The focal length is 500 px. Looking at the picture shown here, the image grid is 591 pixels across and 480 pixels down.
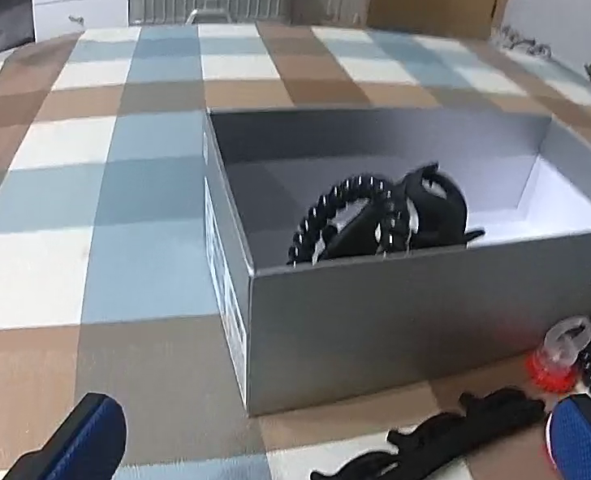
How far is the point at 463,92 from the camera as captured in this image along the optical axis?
0.428 m

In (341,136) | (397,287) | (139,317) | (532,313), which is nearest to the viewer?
(397,287)

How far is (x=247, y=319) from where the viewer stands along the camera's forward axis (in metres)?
0.130

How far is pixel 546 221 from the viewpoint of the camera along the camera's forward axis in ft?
0.817

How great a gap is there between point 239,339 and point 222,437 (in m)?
0.035

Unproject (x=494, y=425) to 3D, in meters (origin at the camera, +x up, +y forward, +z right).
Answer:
(-0.063, 0.151, 0.067)

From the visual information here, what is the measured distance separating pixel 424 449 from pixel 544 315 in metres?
0.072

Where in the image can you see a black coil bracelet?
(336, 215)

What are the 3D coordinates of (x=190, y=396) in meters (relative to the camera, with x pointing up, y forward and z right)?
(-0.053, 0.162, -0.037)

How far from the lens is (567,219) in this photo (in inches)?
9.20

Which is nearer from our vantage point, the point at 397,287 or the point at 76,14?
the point at 397,287

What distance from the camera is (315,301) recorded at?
5.11 inches

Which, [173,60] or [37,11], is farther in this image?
[37,11]

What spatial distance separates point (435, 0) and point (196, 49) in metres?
2.043

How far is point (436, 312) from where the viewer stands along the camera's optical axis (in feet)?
0.485

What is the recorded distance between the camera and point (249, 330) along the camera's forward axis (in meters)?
0.131

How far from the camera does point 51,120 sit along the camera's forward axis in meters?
0.314

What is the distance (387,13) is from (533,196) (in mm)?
2128
